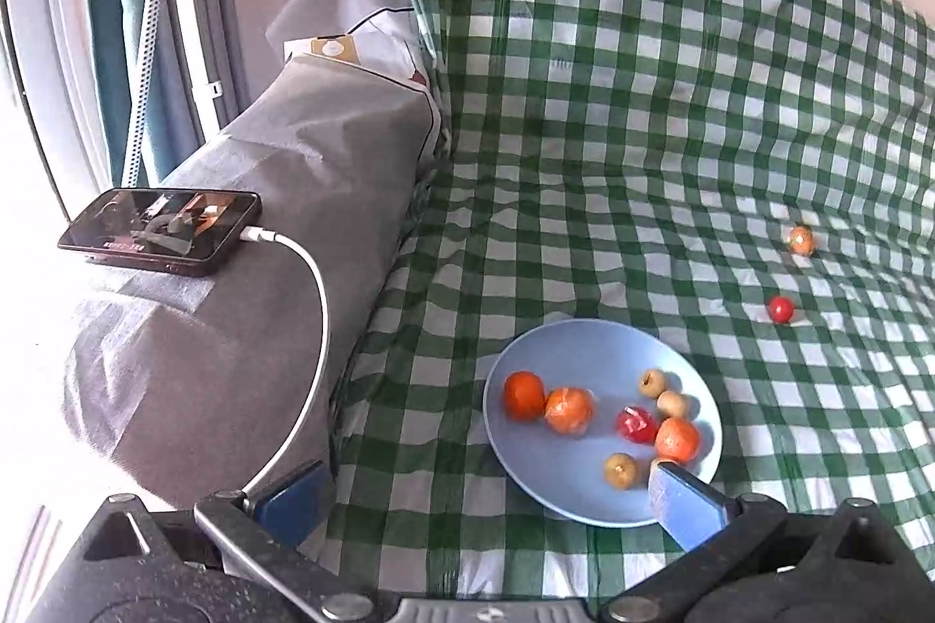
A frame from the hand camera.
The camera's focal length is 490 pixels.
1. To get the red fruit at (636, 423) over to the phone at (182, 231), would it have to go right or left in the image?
left
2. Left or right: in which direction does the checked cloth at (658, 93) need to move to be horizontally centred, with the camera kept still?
left
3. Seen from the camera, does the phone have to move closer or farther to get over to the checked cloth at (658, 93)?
farther
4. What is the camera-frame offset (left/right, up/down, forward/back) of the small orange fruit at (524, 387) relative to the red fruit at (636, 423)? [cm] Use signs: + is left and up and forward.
+8.7, +2.8, +0.4
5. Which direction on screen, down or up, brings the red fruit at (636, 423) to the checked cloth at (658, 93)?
up
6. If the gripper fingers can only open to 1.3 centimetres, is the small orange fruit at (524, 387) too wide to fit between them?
yep
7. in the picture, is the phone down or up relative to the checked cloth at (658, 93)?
down
